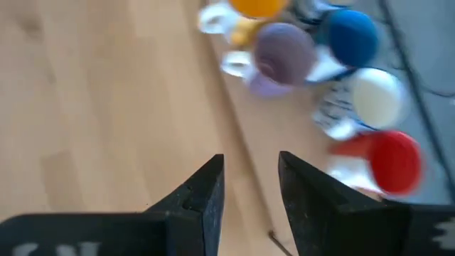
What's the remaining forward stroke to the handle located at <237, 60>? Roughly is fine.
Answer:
about 21cm
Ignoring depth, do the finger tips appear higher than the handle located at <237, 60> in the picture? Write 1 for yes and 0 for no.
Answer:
0
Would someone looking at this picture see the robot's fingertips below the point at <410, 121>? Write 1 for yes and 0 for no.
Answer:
1
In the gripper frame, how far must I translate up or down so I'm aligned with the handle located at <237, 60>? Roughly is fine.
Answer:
up: 3cm
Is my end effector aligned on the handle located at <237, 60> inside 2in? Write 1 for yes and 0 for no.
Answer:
1
